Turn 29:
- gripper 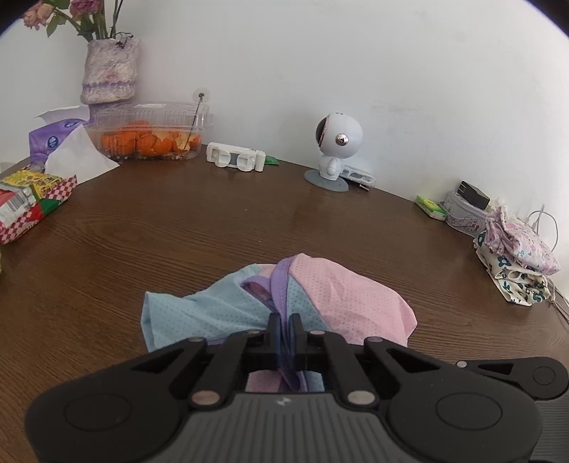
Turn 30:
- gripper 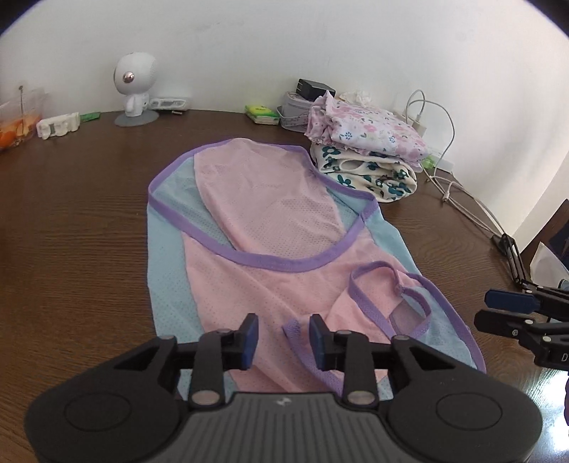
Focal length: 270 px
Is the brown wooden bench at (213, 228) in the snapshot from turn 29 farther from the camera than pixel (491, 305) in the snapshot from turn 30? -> Yes
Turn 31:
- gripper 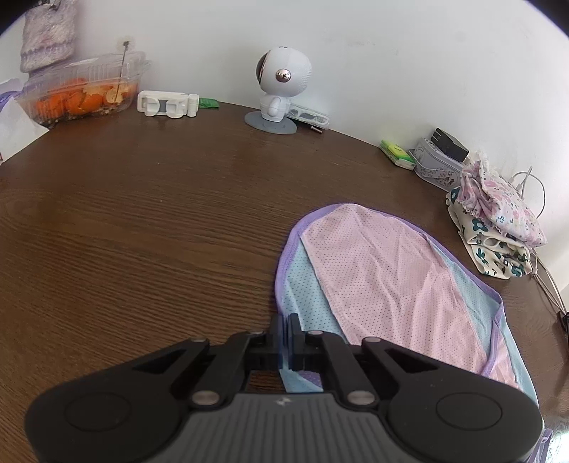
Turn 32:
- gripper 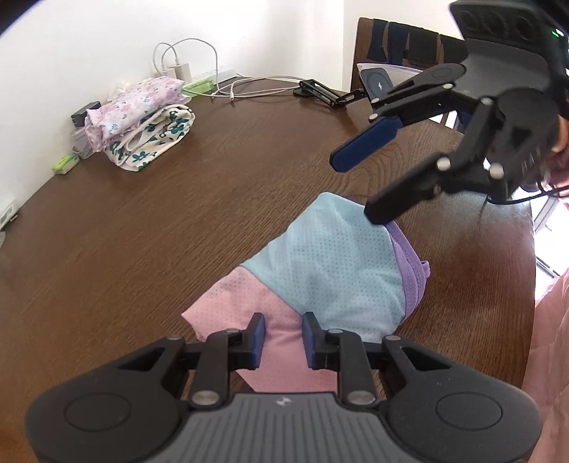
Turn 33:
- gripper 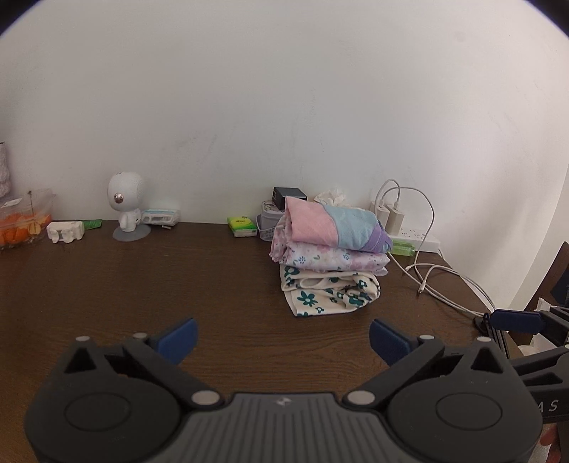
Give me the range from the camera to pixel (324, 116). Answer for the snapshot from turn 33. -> 0.482 metres
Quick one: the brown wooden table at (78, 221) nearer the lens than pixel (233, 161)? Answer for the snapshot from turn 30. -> Yes
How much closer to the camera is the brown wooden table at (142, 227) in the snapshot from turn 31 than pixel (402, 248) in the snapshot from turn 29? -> 0.151 metres
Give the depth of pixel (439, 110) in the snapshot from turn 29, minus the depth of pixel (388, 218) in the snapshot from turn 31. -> 0.122 metres
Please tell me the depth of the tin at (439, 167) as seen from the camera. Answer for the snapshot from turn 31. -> 0.403 metres
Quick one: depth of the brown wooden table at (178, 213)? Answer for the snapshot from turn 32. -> 0.268 metres
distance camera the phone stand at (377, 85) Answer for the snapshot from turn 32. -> 0.312 metres
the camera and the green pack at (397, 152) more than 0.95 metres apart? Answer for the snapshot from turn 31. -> No
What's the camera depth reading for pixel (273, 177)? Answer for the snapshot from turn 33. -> 0.543 metres
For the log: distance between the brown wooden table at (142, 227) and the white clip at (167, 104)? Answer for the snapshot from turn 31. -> 0.240 metres
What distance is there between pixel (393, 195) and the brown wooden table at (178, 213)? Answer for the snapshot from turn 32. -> 0.222 metres
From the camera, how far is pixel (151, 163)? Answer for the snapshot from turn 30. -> 0.296 metres
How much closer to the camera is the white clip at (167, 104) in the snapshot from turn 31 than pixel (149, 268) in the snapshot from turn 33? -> 0.087 metres
